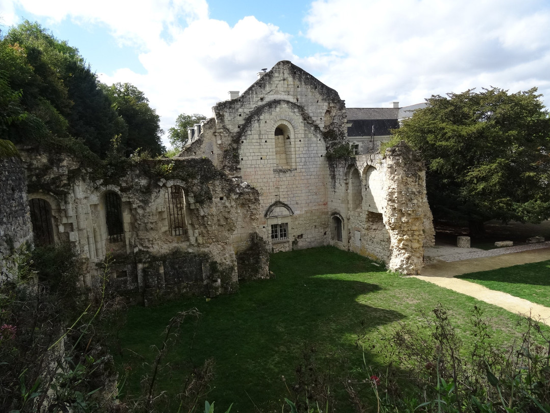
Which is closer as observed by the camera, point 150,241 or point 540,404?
point 540,404

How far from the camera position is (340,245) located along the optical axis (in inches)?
691

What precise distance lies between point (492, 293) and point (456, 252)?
18.1 ft

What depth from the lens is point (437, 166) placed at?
60.4ft

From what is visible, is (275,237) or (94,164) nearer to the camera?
(94,164)

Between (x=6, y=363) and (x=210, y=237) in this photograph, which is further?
(x=210, y=237)

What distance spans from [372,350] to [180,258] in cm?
624

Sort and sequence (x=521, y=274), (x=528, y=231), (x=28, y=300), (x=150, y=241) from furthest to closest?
(x=528, y=231) → (x=521, y=274) → (x=150, y=241) → (x=28, y=300)

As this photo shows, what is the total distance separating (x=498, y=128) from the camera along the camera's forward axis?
17259 millimetres

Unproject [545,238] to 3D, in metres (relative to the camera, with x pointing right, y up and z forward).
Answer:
(14.32, -1.69, 18.85)

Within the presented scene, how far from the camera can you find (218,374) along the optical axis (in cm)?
735

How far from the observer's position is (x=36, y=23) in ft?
82.5

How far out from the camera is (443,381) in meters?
2.52

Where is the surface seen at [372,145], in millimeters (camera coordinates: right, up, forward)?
(9607, 5966, 35056)

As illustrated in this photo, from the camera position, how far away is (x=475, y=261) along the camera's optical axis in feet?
49.1

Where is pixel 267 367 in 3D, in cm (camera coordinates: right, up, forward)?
(-15, -344, 761)

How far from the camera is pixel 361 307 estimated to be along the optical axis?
412 inches

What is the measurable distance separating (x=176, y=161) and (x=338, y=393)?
7853 mm

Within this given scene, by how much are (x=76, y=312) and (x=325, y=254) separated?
1103 cm

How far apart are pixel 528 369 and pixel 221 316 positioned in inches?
328

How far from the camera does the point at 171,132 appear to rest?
4479 cm

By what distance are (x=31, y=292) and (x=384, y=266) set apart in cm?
1201

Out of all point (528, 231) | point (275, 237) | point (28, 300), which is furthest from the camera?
point (528, 231)
